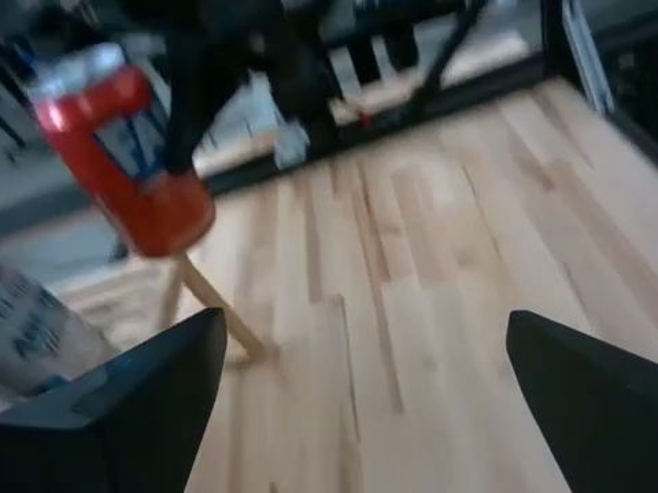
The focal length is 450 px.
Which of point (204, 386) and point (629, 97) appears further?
point (629, 97)

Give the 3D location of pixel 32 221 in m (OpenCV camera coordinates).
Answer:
(-1.999, -0.170, 2.958)

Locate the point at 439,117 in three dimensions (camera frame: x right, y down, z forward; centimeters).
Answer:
(16.8, -19.7, 67.5)

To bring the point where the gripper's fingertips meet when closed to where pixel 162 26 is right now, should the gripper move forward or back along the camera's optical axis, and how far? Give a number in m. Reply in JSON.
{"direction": "forward", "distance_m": 0.152}

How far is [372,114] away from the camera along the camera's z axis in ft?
2.356

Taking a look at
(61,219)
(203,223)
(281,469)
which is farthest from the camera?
(61,219)

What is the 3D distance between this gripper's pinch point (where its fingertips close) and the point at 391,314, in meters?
0.366

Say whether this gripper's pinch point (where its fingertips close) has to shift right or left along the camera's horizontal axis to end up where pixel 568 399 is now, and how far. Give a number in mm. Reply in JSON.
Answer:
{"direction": "right", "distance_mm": 35}

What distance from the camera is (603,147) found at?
0.522 meters

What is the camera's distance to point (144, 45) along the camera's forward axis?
268 millimetres

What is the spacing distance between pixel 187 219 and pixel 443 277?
0.289 metres

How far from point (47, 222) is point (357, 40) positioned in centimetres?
274.5

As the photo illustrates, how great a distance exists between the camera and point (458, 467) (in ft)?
1.132

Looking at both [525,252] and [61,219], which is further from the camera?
[61,219]

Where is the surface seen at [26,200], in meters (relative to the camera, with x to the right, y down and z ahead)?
(-2.221, -0.337, 3.226)

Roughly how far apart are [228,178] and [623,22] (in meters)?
0.643

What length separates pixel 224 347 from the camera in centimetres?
10.8

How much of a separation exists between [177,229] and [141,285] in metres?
0.108

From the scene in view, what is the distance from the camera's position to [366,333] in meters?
0.462

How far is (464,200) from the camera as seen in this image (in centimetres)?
54.5

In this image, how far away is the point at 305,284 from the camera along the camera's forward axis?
0.542m

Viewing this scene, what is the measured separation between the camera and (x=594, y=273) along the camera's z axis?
41.7cm

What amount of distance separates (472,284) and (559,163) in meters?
0.202

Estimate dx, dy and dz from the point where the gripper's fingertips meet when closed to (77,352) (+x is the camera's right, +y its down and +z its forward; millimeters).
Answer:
(-162, 44, 157)

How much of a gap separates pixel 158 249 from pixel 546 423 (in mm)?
264

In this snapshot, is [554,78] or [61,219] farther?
[61,219]

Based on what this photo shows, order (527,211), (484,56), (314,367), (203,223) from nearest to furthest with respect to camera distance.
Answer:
(203,223)
(314,367)
(527,211)
(484,56)
